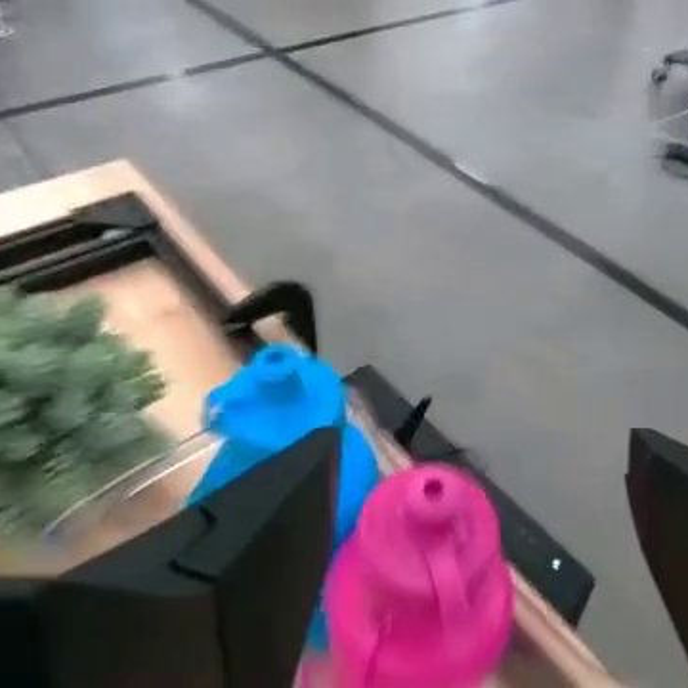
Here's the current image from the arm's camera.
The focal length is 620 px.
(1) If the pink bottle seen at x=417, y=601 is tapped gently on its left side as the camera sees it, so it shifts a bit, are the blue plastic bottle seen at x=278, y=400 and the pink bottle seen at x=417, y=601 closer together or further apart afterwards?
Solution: Further apart
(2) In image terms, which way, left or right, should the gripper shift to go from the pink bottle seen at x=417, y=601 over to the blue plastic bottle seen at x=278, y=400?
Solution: Left
